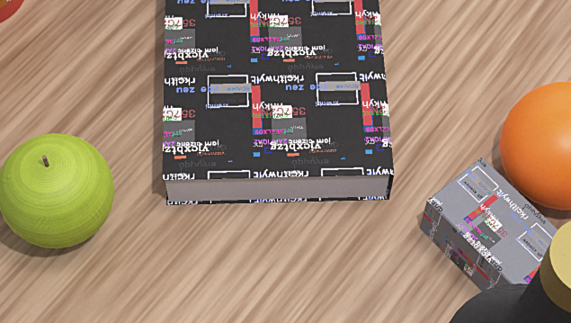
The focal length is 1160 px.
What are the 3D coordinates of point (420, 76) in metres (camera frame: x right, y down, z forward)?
(0.092, -0.058, 0.791)

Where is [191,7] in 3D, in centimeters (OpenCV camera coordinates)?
(-6.2, -10.2, 77.3)

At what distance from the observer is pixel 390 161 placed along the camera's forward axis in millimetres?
719

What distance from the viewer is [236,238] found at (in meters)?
0.73

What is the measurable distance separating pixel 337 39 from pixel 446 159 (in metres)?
0.11

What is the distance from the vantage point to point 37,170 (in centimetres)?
68.0

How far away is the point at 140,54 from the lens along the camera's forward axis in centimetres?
79.7

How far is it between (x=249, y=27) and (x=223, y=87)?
0.163ft

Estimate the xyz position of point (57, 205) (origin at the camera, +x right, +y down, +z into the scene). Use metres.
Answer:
(-0.132, 0.026, 0.677)

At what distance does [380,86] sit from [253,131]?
88 millimetres

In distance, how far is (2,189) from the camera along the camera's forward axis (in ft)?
2.26

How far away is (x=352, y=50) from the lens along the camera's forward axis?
0.76m

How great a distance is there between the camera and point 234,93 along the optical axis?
0.74 metres

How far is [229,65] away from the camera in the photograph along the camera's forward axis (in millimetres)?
752

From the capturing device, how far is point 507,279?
2.222 ft

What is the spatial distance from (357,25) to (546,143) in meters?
0.15
